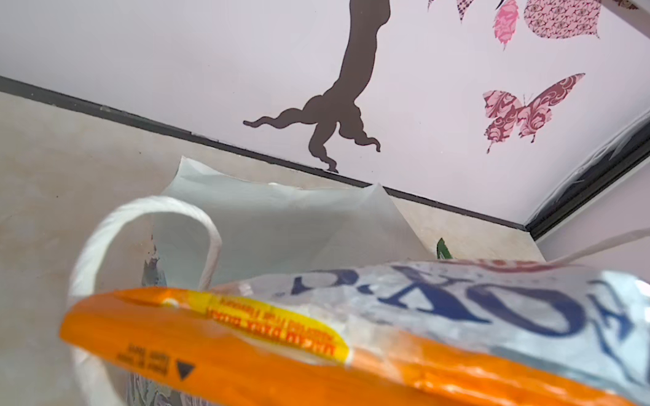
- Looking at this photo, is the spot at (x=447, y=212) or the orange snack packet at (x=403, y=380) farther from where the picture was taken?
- the spot at (x=447, y=212)
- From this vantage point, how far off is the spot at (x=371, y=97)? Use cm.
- about 67.7 cm
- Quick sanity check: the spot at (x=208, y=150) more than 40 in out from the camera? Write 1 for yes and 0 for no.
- 0
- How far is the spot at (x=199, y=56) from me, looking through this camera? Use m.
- about 0.558 m
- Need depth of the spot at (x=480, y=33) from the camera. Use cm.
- about 64.3 cm
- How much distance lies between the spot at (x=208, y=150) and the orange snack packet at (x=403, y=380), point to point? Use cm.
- about 56.1 cm
